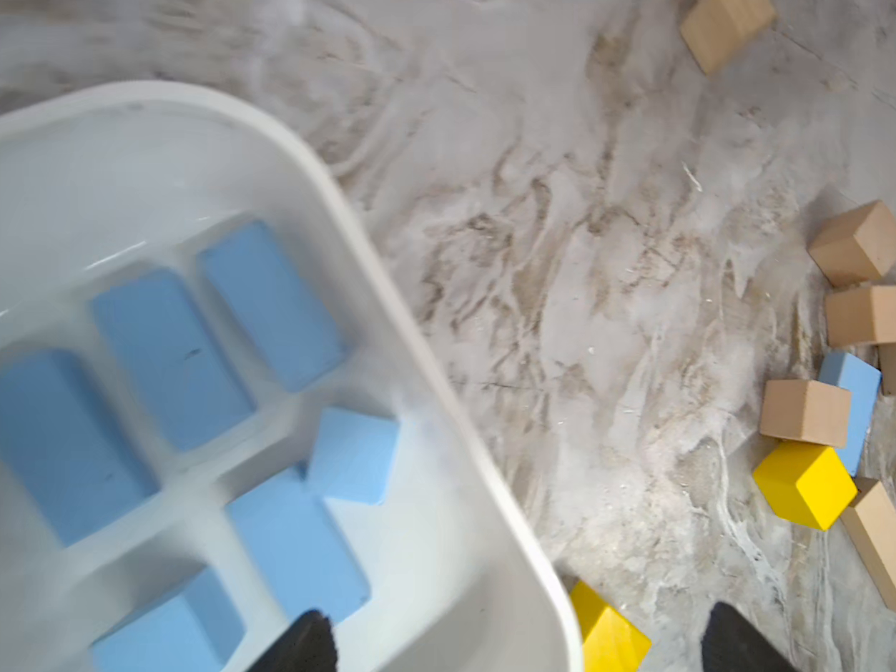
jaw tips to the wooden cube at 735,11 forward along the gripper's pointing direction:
9.1 inches.
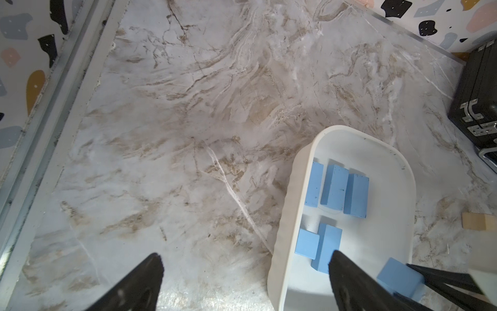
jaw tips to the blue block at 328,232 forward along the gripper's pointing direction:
4.5 inches.
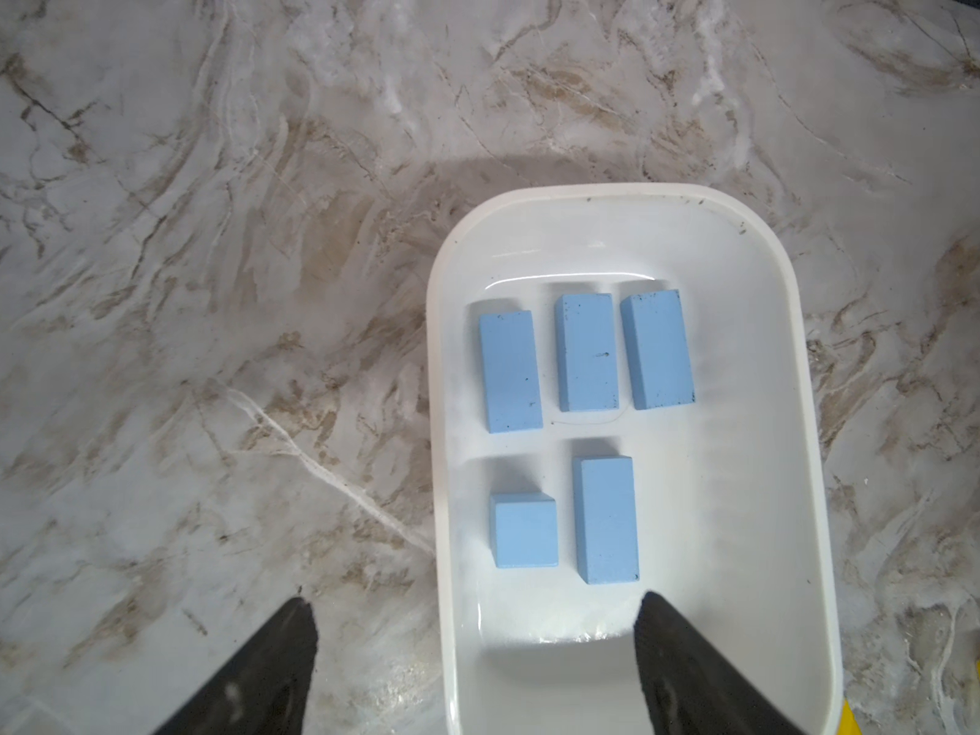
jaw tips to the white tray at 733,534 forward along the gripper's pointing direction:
3.9 inches.
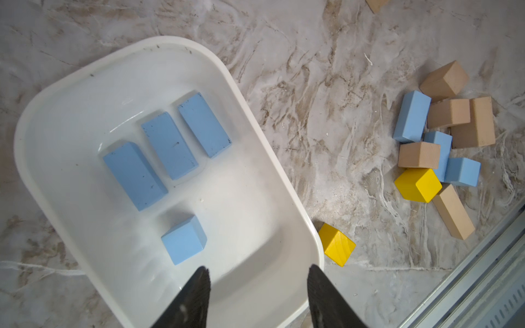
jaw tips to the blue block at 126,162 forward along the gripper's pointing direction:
4.0 inches.
